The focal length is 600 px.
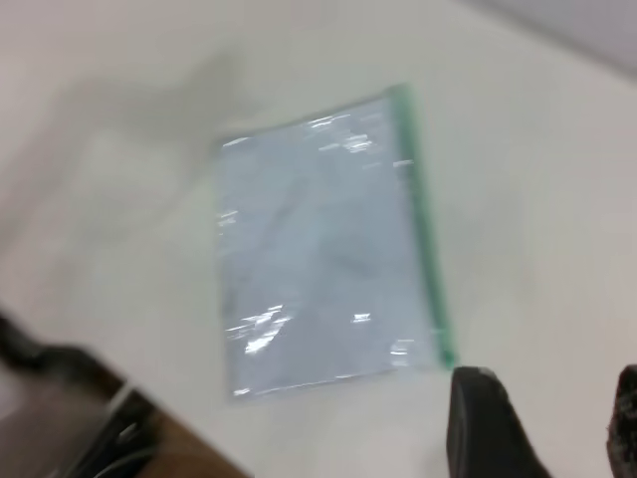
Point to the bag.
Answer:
[318, 259]

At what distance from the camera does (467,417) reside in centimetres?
10.2

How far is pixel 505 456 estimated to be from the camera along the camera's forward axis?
89mm

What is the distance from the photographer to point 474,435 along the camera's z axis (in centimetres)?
9.5

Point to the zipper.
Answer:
(422, 229)
